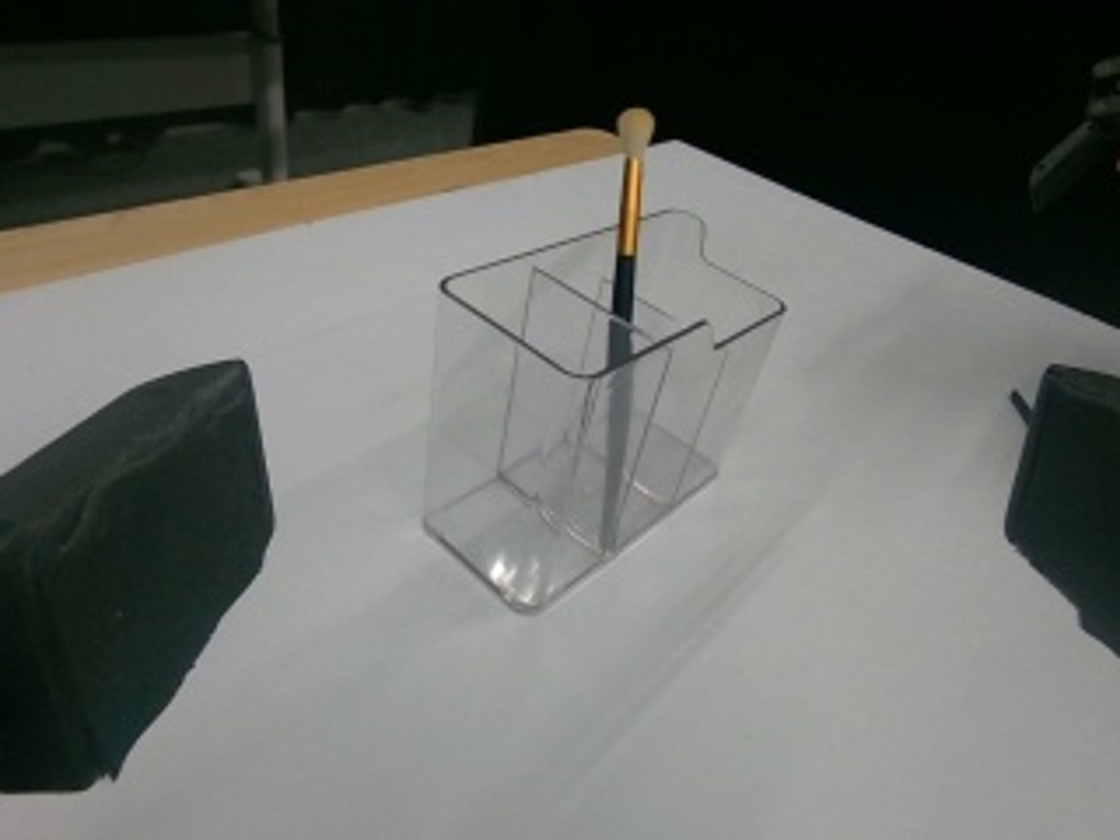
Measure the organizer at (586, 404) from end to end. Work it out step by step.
Physical size ≈ 15.3 cm
Endpoints: (424, 526), (702, 259)
Size in pixels = √((702 - 424)² + (526 - 259)²) = 385 px
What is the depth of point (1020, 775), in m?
0.247
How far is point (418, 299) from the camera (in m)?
0.415
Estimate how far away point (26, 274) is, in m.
0.388
